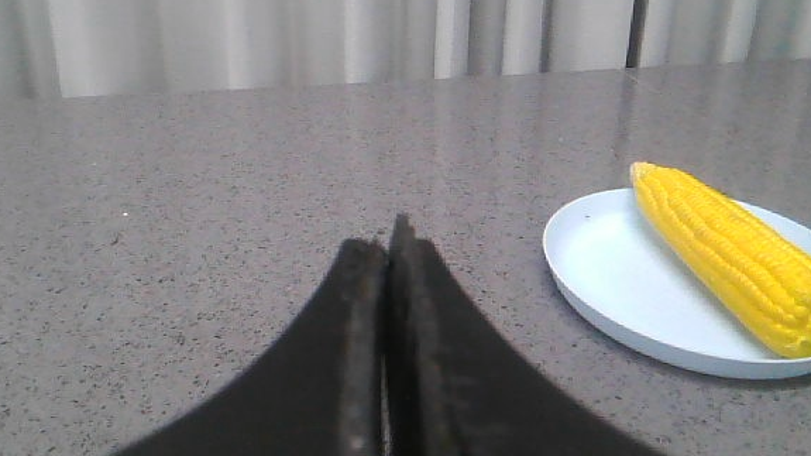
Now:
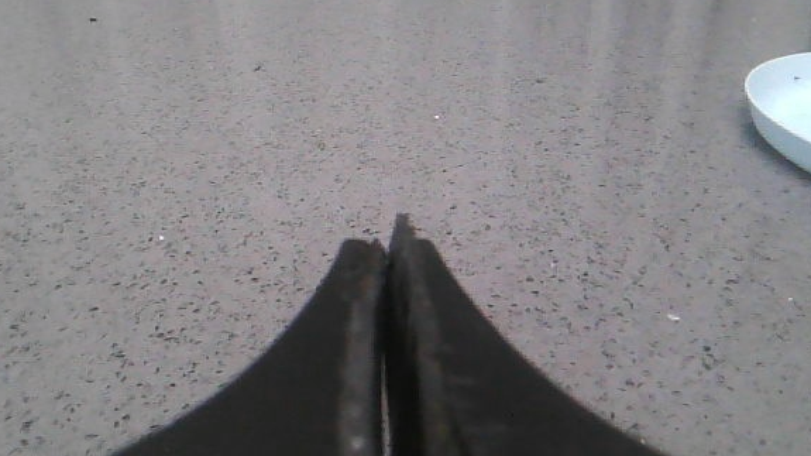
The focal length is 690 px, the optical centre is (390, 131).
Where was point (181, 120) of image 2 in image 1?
[39, 317]
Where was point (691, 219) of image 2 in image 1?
hidden
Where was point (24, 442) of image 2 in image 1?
out of view
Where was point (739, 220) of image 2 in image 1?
hidden
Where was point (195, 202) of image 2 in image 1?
[58, 425]
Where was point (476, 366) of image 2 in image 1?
on the gripper
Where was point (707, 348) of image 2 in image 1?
out of view
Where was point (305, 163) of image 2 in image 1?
[164, 360]
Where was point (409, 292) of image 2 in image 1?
on the gripper
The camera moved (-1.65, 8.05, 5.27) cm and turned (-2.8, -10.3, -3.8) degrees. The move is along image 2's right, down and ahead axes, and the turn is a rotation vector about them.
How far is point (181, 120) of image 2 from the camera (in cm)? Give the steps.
Same point in image 1: (39, 317)
Lens distortion: small
Without the rotation = (39, 317) rotated by (2.8, 10.3, 3.8) degrees = (177, 252)
Parallax in y = 252 − 120 = 132 px
Pixels from centre = 252 − 131 = 121 px
Depth = (focal length × move down − pixels from centre × move ahead) ÷ parallax = (690 × 8.05 − 121 × 5.27) ÷ 132 = (5554.5 − 637.67) ÷ 132 = 4916.83 ÷ 132 = 37.2 cm
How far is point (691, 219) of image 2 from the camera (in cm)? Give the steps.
Same point in image 1: hidden, so can't triangulate
Depth by eye ≈ 28.7 cm
